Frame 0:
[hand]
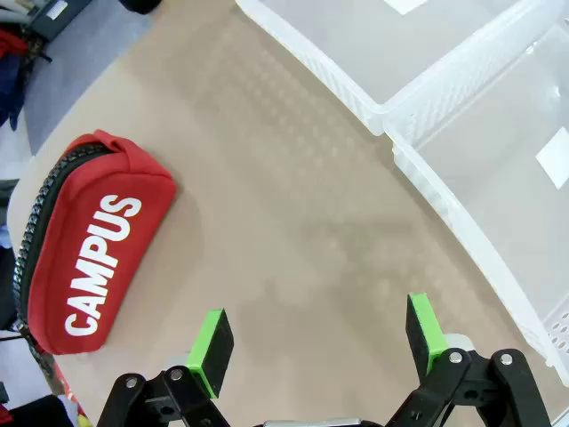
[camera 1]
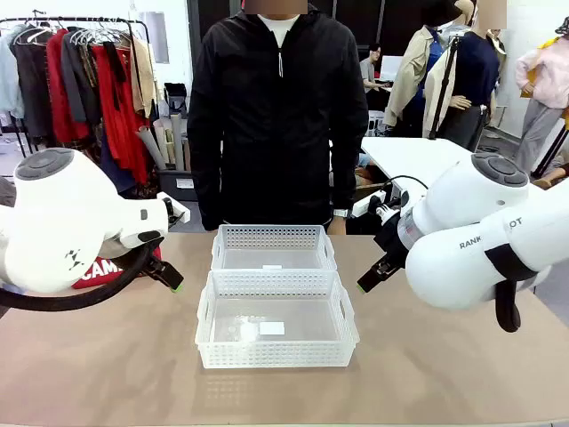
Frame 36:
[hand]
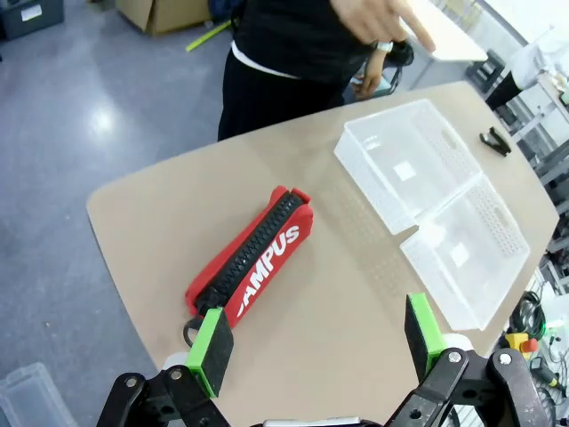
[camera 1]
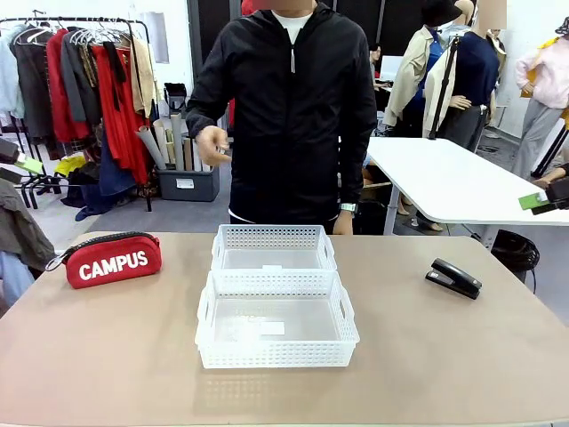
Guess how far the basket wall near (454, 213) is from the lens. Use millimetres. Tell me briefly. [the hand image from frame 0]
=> 159 mm, roughly.
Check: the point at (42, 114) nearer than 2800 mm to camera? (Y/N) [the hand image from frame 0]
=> Y
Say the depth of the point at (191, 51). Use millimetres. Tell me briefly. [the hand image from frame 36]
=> It's about 1879 mm away.
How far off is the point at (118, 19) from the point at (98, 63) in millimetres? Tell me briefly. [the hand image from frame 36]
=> 557 mm
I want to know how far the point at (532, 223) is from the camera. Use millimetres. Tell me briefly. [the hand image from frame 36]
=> About 750 mm.
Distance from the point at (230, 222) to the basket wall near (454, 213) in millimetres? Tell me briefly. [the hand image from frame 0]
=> Around 176 mm.
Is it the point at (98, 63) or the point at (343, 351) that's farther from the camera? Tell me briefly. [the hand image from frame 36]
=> The point at (98, 63) is the more distant one.
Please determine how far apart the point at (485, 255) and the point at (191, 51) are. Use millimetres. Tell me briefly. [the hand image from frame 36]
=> About 2028 mm.
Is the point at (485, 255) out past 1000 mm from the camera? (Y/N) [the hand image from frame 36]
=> N
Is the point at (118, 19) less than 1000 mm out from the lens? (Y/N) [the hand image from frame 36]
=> N
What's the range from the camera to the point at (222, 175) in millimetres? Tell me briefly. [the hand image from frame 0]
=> Roughly 273 mm.
